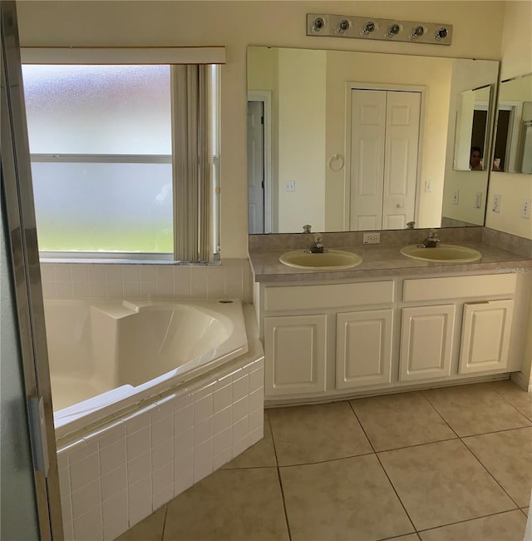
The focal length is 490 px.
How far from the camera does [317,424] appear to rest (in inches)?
103

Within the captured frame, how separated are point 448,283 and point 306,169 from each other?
107cm

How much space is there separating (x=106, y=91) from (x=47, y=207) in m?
0.80

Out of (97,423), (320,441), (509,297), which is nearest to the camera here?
(97,423)

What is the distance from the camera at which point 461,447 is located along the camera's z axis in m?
2.40

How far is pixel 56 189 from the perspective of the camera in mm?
3002

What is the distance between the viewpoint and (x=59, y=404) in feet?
8.58

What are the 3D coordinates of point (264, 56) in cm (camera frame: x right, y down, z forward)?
(-1, -122, 278)

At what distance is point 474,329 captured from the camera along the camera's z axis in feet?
9.46

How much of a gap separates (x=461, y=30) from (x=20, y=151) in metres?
3.01

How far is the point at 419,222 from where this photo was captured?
321 cm

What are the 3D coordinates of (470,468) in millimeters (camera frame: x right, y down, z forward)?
(942, 911, 2244)

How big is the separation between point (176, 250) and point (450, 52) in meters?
2.11

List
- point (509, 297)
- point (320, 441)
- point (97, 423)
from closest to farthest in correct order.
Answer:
point (97, 423)
point (320, 441)
point (509, 297)

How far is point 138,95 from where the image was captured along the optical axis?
288 centimetres

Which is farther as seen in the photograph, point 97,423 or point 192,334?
point 192,334

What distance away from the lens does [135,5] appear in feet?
8.70

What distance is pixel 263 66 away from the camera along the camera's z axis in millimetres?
2791

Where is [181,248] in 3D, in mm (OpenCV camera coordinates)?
(-516, -135, 2973)

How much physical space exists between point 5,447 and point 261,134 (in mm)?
2344

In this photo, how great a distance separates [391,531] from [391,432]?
0.71m

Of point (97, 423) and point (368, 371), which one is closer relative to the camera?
point (97, 423)

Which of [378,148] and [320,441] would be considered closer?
[320,441]
